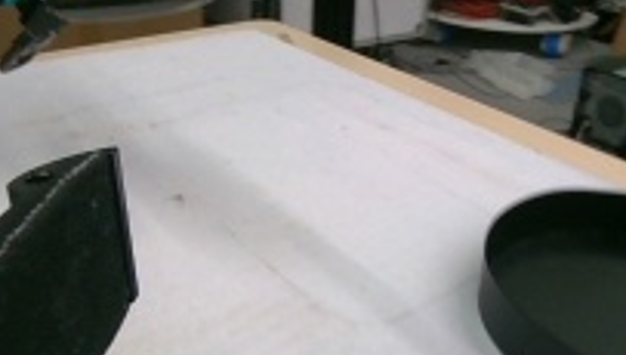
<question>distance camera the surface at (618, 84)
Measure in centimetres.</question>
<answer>157.0</answer>
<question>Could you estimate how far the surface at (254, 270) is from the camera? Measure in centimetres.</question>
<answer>35.8</answer>
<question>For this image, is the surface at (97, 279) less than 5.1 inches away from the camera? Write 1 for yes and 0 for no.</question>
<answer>1</answer>
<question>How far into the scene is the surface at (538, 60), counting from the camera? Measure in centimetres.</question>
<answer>280.1</answer>
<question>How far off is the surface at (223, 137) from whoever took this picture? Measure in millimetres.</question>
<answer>506</answer>
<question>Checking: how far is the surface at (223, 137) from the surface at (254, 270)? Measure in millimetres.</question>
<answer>171</answer>
